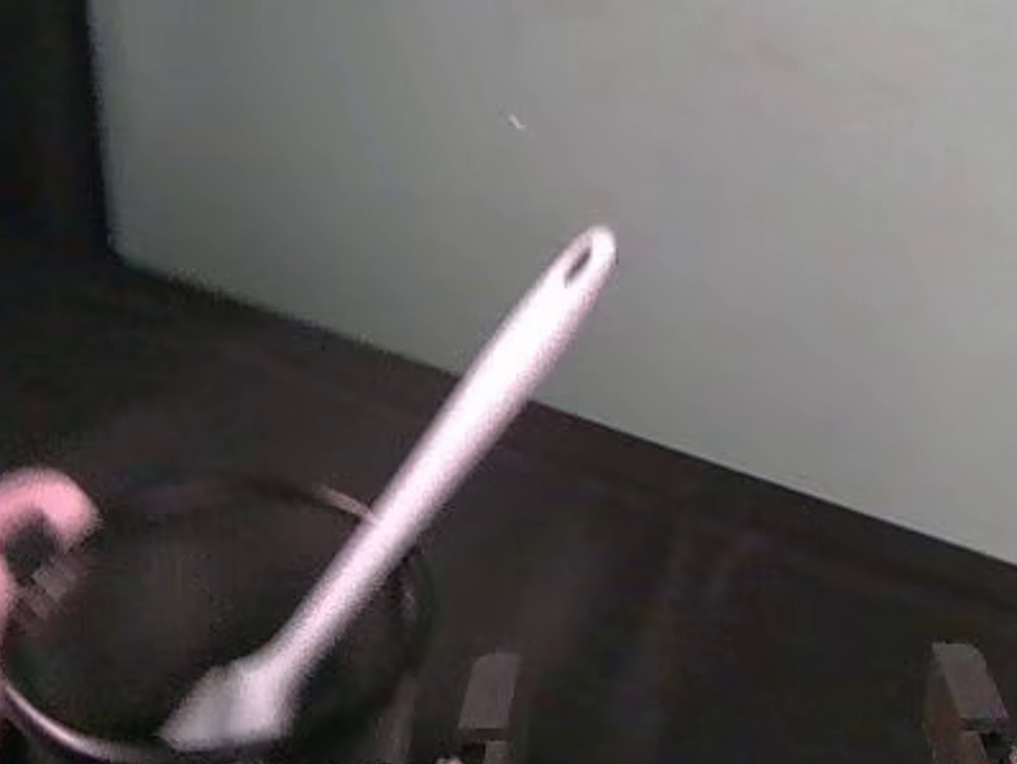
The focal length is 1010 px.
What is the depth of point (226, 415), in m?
0.450
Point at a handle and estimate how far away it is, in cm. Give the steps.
Pixel: (548, 315)
Endpoints: (288, 663), (612, 232)
Span in the image = √((612 − 288)² + (663 − 232)²) = 539 px
Actual span ≈ 12.9 cm
Distance = focal length × actual span / span in the image = 1010 × 12.9 / 539 = 24.2 cm
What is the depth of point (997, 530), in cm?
79.5
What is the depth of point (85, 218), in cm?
93.7
